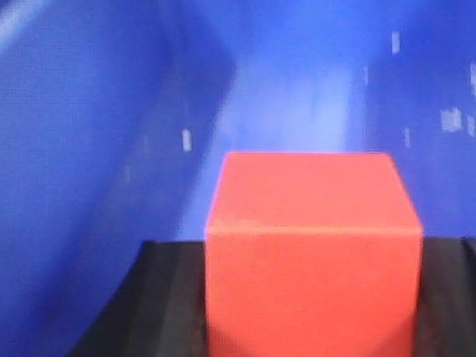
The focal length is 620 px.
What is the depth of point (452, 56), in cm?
61.3
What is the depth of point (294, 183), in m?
0.113
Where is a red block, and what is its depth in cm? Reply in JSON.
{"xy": [315, 234], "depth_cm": 9.9}
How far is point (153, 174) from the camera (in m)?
0.522
